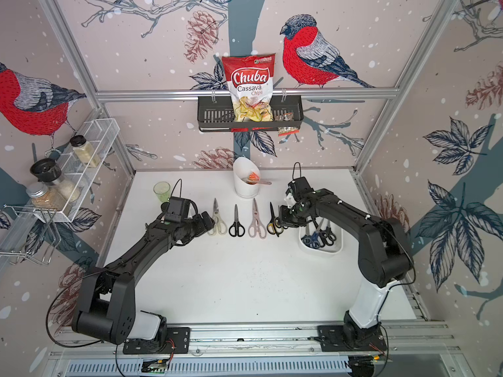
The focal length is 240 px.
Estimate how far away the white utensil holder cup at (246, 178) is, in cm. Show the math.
Real size ~ 19.2 cm
Edges: (246, 157), (246, 199)
Size in the image = 199 - 157 = 42 px
Depth = focal length * real size / size in the image = 240 * 19.2 / 42 = 109.7 cm
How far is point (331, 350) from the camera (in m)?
0.73
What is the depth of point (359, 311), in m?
0.63
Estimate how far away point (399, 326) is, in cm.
78.2
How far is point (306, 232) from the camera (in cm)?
98.8
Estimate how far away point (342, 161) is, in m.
1.25
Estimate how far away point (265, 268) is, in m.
0.91
